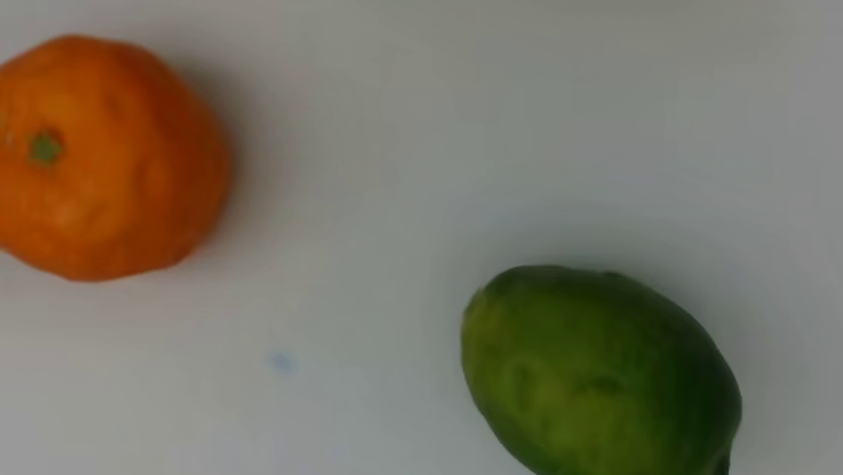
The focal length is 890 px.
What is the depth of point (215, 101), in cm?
29.4
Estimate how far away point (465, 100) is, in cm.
29.3
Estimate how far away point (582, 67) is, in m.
0.292
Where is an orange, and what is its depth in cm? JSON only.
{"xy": [112, 153], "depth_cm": 24.0}
